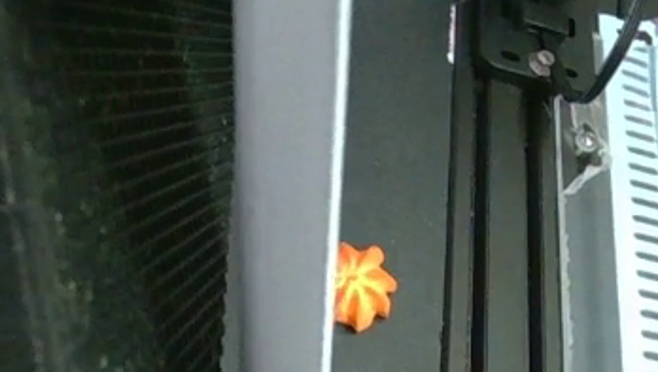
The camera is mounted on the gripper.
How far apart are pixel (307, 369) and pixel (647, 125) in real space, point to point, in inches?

Estimated: 18 inches.

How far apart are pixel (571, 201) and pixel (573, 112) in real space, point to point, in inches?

Estimated: 2 inches.

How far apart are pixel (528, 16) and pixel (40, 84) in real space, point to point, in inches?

Estimated: 18 inches.

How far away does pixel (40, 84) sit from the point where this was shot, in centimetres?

5 centimetres, roughly.

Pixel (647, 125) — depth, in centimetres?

49 centimetres.

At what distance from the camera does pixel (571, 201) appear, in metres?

Around 0.44 metres.

